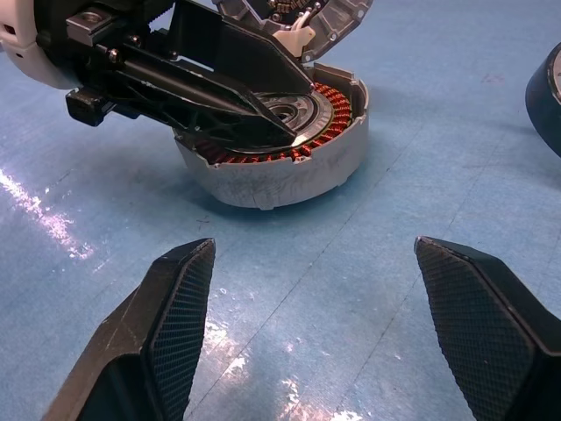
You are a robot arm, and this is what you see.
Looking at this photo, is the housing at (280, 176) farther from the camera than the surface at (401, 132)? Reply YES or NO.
NO
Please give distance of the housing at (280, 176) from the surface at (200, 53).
84 millimeters
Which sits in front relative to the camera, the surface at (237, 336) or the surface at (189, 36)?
the surface at (237, 336)
